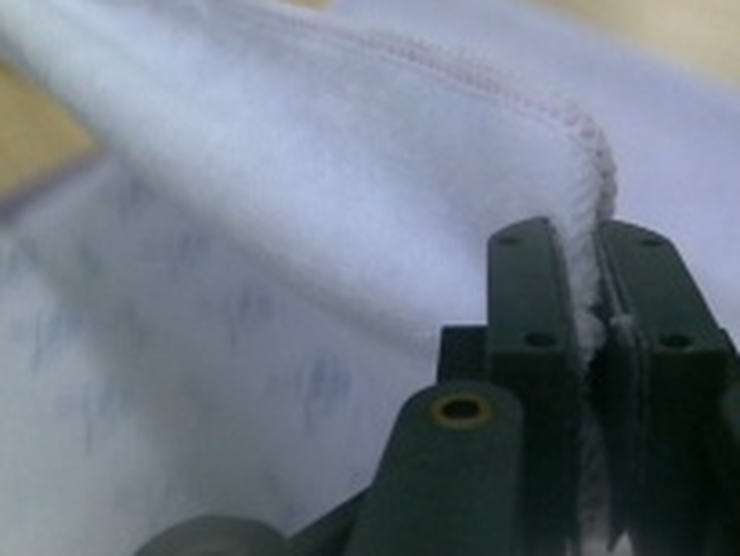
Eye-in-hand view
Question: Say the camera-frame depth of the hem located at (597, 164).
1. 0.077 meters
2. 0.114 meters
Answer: 2. 0.114 meters

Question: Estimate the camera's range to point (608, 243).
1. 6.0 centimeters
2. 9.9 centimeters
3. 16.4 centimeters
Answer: 2. 9.9 centimeters

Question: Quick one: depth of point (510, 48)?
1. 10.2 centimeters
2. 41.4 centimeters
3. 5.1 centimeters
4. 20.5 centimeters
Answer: 2. 41.4 centimeters

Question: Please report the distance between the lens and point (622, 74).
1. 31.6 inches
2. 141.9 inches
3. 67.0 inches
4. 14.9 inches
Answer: 4. 14.9 inches

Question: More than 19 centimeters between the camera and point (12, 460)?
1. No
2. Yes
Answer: 2. Yes

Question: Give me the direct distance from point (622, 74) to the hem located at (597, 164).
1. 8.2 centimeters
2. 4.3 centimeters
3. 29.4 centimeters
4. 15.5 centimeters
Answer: 3. 29.4 centimeters

